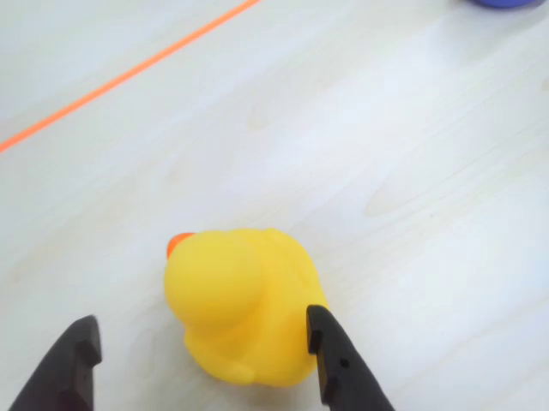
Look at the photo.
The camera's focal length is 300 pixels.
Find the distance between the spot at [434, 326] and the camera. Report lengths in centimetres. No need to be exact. 12 centimetres
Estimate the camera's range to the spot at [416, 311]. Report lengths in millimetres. 128 millimetres
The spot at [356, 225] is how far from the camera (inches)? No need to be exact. 6 inches
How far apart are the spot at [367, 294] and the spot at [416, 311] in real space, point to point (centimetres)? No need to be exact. 2 centimetres
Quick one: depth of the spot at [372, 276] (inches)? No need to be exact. 5 inches
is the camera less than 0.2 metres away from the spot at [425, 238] yes
